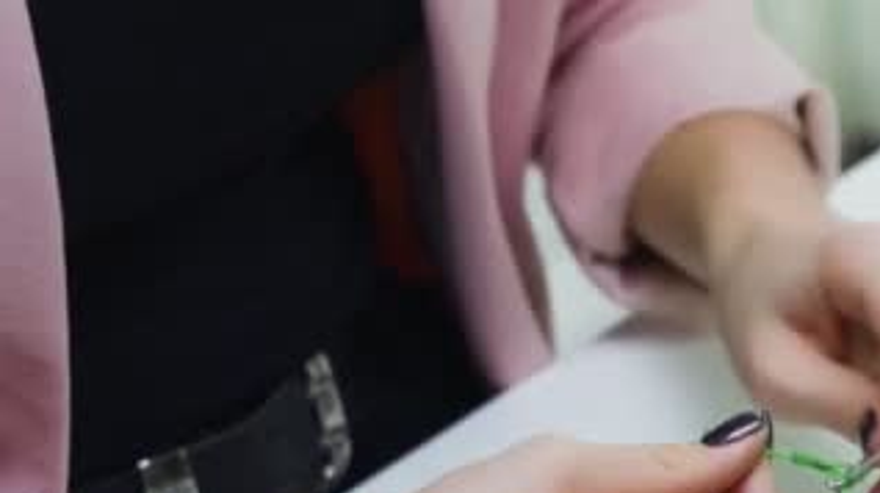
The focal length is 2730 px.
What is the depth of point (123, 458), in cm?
82.5
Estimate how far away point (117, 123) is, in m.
0.79
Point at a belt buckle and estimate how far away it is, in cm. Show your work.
Position in the image: (330, 419)
Edge pixels: (319, 353), (338, 477)
Span in the image = sqrt((338 - 319)^2 + (477 - 353)^2) = 125 px
Physical span: about 4.1 cm
Distance = focal length * physical span / span in the image = 2730 * 4.1 / 125 = 89.5 cm
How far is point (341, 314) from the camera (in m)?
0.88
